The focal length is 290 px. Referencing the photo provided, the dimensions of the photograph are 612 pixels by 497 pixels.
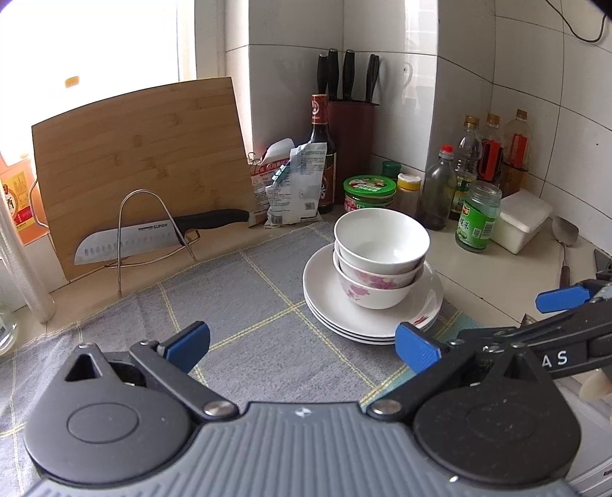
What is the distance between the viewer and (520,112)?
54.5cm

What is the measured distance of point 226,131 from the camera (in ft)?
1.443

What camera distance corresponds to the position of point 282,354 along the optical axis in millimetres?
316

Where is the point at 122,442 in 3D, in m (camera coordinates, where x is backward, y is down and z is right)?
(-0.042, 0.039, -0.039)

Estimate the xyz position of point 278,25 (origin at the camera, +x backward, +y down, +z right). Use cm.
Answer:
(-44.0, -47.5, -5.2)

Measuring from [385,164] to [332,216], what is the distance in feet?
0.515

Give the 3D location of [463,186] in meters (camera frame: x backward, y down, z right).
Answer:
(-0.531, -0.150, 0.341)

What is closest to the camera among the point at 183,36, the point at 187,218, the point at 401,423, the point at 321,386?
the point at 401,423

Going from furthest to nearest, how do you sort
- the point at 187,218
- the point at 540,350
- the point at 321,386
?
the point at 187,218 > the point at 321,386 > the point at 540,350

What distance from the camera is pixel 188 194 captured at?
0.424 meters

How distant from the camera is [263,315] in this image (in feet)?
1.193

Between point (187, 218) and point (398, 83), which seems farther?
point (398, 83)

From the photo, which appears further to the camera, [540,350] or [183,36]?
[183,36]

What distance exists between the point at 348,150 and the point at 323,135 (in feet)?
0.256

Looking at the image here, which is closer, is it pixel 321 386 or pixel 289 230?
pixel 321 386

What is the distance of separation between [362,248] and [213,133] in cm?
30.7

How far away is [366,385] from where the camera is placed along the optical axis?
280 millimetres

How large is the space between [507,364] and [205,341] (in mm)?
130

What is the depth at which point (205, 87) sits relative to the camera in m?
0.399

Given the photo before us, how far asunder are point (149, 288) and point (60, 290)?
213 mm

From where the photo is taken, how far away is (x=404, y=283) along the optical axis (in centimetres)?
30.1

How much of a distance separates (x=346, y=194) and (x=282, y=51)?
334mm

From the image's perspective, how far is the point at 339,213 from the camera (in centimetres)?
60.6
